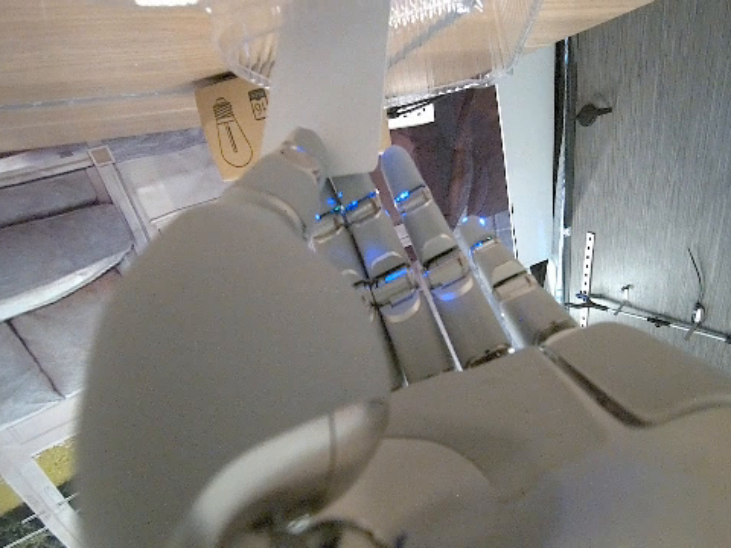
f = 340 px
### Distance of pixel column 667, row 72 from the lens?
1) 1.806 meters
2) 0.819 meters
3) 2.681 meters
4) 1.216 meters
4

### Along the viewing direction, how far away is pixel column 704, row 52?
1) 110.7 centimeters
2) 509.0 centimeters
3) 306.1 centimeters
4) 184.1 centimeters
1

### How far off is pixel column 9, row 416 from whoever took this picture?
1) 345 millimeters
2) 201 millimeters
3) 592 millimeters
3

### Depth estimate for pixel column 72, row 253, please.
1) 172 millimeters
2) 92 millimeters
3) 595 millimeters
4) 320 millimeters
3

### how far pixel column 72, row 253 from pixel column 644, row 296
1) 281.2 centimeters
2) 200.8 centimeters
2

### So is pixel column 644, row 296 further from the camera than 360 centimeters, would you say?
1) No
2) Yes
1

